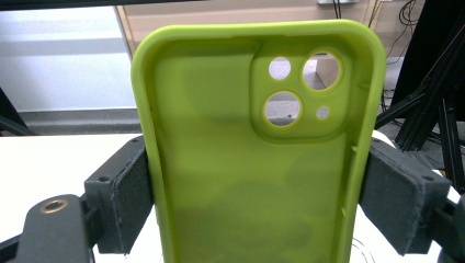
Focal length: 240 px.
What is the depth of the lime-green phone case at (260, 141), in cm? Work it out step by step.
True size ≈ 7.0 cm
Opposite edges: (145, 141), (370, 141)
Size in the image = 370 - 145 = 225 px
Depth = focal length * true size / size in the image = 240 * 7.0 / 225 = 7.5 cm
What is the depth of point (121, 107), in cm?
143.5
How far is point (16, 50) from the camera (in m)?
1.225
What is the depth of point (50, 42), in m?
1.193
